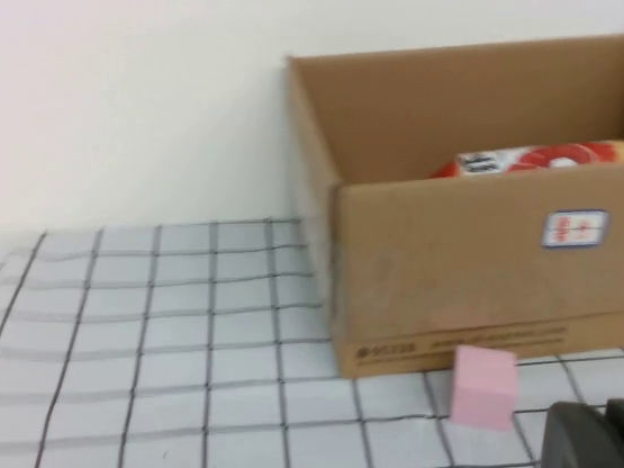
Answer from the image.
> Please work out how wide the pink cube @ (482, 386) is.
38 mm
